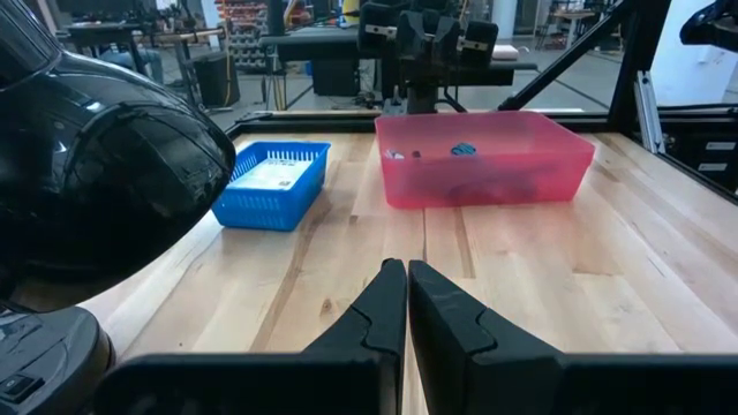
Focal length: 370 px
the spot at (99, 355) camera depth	23.9 cm
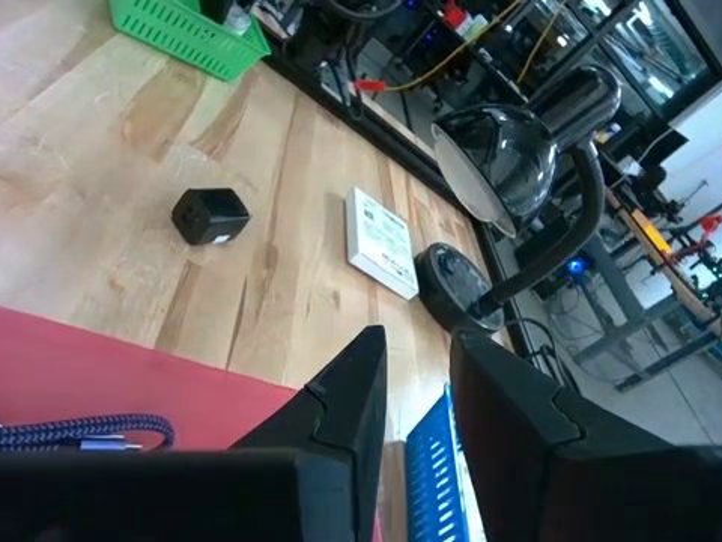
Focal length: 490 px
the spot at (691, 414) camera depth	344.6 cm
